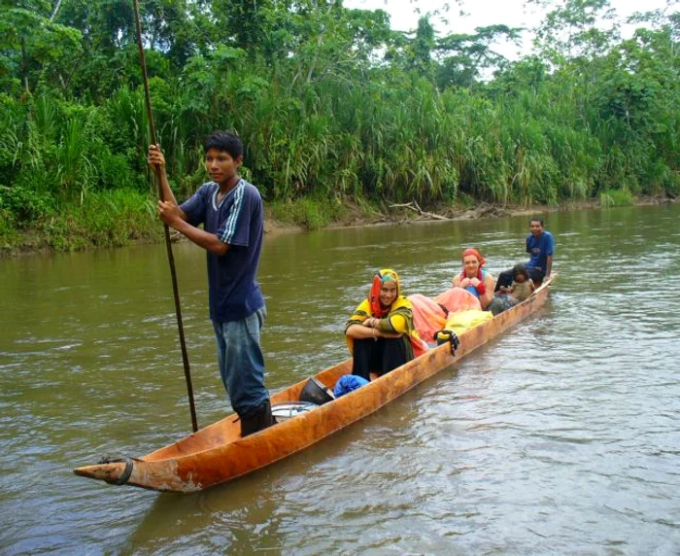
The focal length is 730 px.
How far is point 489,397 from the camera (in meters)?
5.33

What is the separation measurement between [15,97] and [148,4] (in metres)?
4.96

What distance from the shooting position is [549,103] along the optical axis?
2997 centimetres

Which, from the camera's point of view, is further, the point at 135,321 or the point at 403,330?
the point at 135,321

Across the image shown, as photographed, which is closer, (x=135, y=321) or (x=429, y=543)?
(x=429, y=543)

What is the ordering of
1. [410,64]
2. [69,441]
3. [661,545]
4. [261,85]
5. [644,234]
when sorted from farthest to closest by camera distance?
[410,64] → [261,85] → [644,234] → [69,441] → [661,545]

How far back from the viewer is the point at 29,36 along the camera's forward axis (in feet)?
53.0

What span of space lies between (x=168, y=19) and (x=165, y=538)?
20225 millimetres

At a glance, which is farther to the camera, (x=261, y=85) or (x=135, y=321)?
(x=261, y=85)

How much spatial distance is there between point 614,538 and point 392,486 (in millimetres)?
1123

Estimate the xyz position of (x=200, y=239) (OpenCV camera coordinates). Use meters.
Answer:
(-0.64, -0.18, 3.35)

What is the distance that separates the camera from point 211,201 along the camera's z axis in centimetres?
367

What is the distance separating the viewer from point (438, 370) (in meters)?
6.03

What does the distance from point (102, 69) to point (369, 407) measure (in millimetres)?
18366

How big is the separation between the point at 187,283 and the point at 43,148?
7225 mm

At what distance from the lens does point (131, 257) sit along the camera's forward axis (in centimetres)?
1476

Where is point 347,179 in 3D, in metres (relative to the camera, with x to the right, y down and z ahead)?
(0.22, -2.95, 21.81)

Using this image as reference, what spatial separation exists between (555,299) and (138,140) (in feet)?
42.4

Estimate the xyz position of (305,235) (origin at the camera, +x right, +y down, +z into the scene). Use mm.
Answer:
(-908, -1113, 19203)

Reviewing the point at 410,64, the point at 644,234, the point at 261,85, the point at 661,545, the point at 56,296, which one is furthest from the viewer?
the point at 410,64

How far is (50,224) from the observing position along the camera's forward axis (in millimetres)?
15906

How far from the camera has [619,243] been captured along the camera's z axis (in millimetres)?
14797

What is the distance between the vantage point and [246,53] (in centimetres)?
1992
